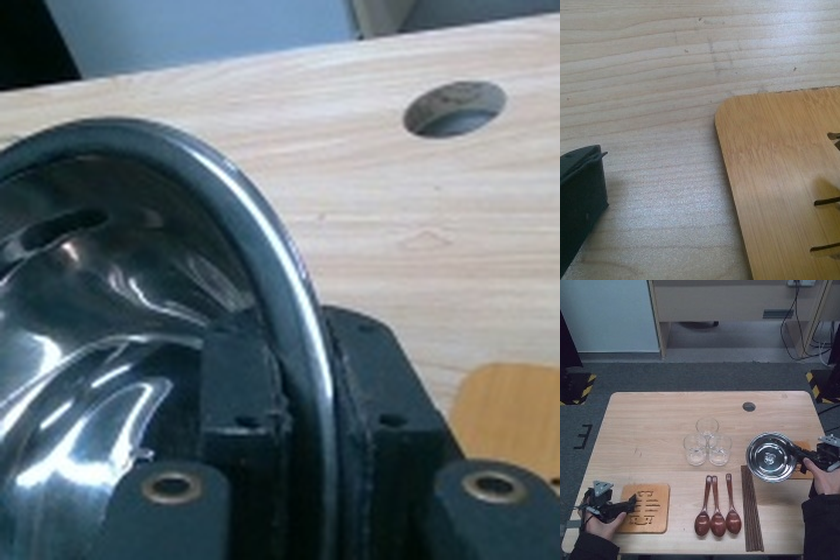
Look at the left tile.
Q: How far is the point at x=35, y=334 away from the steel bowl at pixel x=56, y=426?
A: 2.3 cm
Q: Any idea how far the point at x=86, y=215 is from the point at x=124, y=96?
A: 38.9 cm
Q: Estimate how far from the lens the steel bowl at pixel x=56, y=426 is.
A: 17.1 cm
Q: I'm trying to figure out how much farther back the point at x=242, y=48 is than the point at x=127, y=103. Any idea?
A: 121.7 cm
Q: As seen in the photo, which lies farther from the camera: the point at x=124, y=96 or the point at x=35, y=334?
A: The point at x=124, y=96
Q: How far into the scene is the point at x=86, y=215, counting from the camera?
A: 16.5 cm
